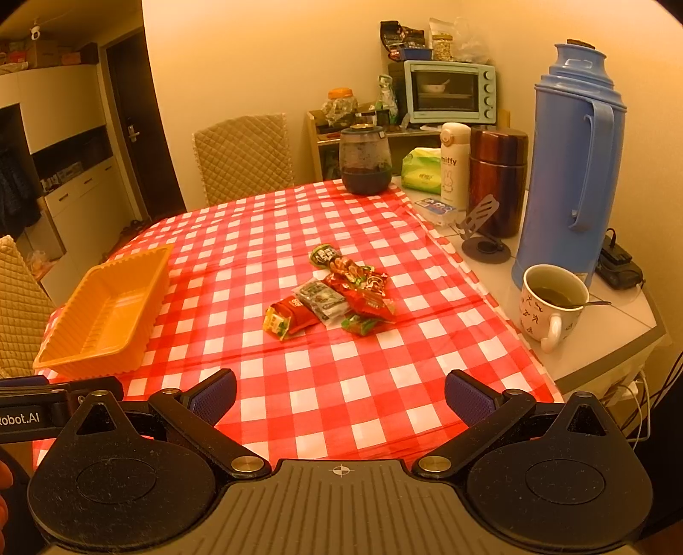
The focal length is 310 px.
The estimated depth of pixel (455, 256) from the camera is 0.499 m.
Measured from the camera, pixel (488, 246) is 0.512 m away.
The distance from the camera to pixel (608, 246) is 0.411 m.
